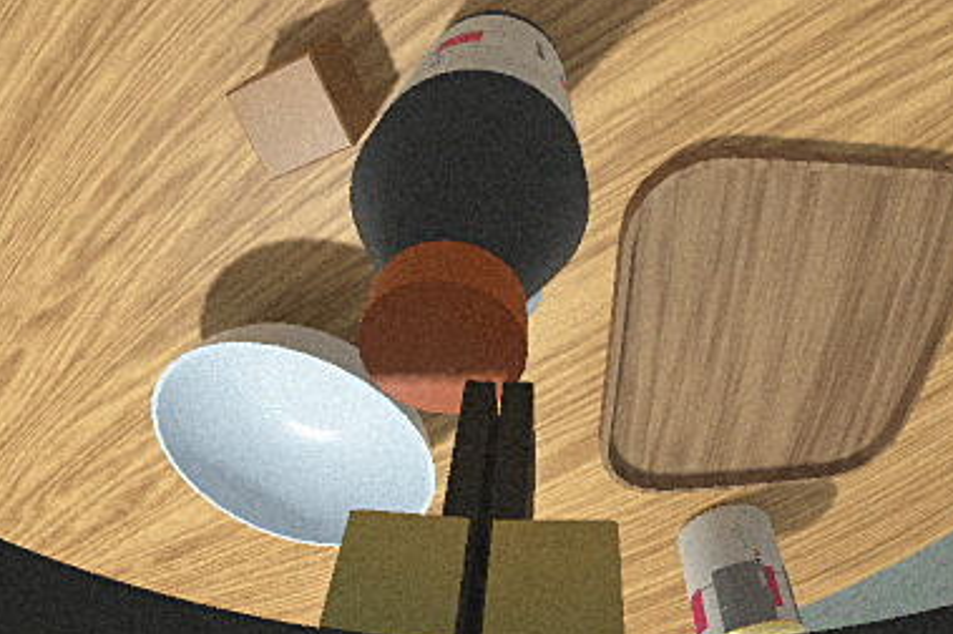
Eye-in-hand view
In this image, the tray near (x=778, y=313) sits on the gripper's right.
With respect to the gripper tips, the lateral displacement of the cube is 3.7 inches to the left.
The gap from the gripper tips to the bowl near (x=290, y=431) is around 13.0 inches.
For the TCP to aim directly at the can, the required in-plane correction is 5.3 inches to the right and 12.0 inches down.
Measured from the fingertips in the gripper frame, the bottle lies 0.3 inches to the left, 0.8 inches up and 1.7 inches forward.
